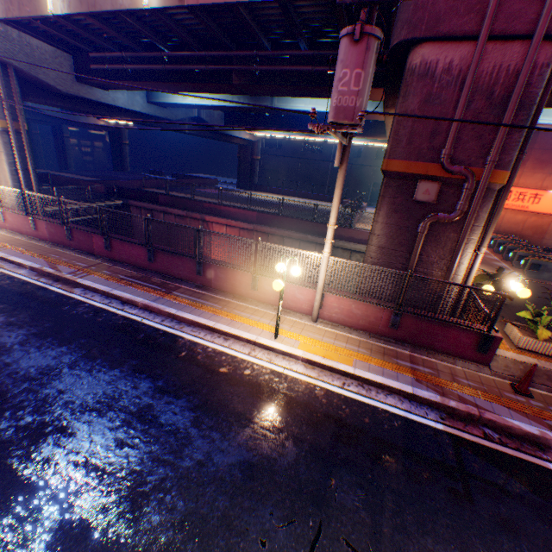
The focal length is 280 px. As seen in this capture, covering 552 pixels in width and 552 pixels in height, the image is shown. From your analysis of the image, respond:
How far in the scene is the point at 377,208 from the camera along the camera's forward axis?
29.3 ft

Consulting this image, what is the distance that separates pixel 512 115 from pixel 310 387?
8.33 m

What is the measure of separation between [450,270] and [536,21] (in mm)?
6028

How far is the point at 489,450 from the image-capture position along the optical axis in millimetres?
5551

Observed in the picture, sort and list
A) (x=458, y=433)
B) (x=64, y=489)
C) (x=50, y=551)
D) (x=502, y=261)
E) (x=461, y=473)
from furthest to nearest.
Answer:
(x=502, y=261)
(x=458, y=433)
(x=461, y=473)
(x=64, y=489)
(x=50, y=551)

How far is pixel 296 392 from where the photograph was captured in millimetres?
6402

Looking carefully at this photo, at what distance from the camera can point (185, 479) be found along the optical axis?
4457 millimetres

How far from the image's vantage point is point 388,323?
8367mm

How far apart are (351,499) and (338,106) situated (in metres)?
7.28

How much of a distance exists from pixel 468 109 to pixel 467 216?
2.79m

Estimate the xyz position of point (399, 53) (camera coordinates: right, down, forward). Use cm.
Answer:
(346, -620, 771)

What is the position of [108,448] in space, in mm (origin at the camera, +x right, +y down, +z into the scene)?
(-2897, 2986, 4766)

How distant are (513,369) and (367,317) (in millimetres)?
4015

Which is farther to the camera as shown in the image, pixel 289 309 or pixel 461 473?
pixel 289 309

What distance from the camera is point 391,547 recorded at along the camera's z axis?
3.93m

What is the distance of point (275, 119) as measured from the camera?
28.8 meters

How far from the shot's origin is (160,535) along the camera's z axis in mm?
3777

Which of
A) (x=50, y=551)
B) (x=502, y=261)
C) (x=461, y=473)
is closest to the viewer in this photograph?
(x=50, y=551)

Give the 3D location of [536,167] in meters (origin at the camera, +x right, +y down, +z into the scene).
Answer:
(18.89, -7.84, 19.98)

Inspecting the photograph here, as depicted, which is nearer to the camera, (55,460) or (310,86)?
(55,460)

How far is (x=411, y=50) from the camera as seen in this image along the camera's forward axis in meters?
7.38

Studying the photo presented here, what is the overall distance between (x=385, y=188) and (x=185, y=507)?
9.02 metres

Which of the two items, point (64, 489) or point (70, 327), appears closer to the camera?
point (64, 489)
